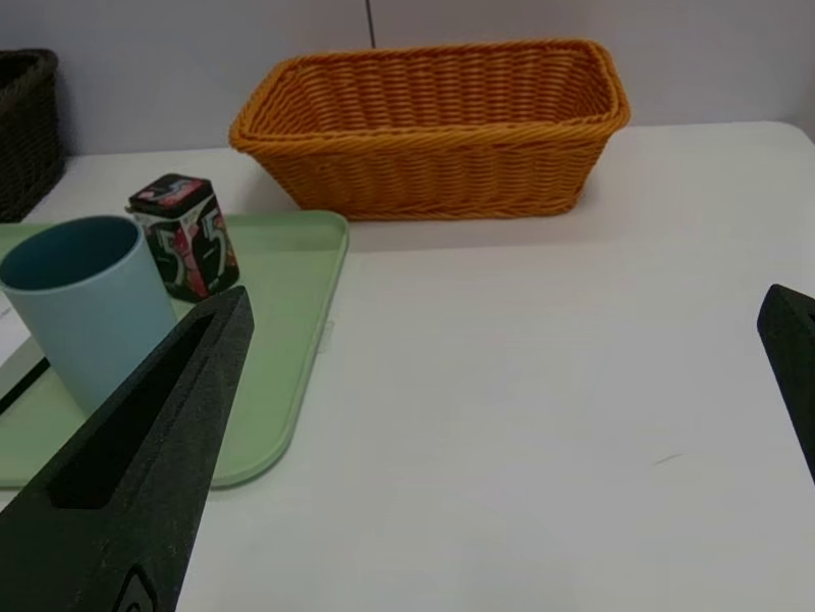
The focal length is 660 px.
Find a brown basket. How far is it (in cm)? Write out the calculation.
Location: (447, 131)
Endpoints: (233, 146), (624, 122)
Apparent span = sqrt((624 - 233)^2 + (146 - 122)^2) = 392 px
Actual span: about 27.5 cm
Distance = focal length * actual span / apparent span = 660 * 27.5 / 392 = 46.3 cm
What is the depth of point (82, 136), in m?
0.686
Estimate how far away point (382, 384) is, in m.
0.396
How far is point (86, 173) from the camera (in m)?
0.657
